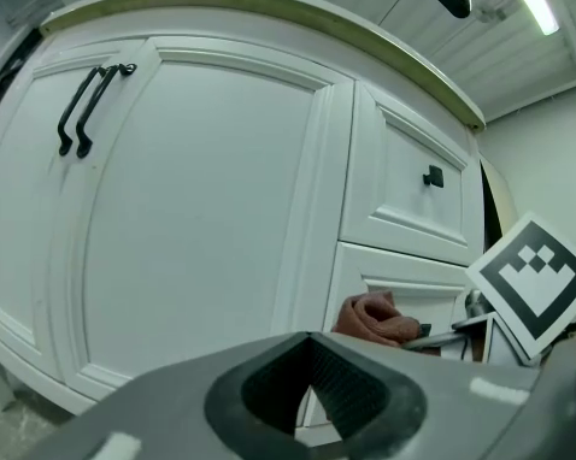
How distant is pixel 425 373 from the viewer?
0.045 metres

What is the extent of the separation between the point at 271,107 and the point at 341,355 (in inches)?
8.90

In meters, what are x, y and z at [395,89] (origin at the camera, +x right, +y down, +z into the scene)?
(0.169, -0.233, 0.226)

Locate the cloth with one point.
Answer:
[376,319]

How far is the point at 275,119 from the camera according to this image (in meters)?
0.180

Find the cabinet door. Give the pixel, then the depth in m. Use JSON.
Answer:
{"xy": [197, 211], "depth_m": 0.155}

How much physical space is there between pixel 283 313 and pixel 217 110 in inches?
8.46

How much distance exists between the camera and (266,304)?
158 mm

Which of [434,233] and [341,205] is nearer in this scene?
[341,205]

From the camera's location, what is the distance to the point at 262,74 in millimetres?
181

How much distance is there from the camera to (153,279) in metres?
0.140

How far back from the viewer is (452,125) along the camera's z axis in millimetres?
258

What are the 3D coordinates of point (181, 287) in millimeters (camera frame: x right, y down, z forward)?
(-94, 49, 145)

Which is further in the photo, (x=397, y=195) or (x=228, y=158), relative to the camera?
(x=397, y=195)

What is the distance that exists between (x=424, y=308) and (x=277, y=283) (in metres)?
0.211

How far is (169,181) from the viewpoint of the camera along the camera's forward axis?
152 mm

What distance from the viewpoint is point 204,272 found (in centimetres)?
15.1

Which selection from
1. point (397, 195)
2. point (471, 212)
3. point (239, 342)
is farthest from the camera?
point (471, 212)

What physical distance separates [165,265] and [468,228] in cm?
44.2
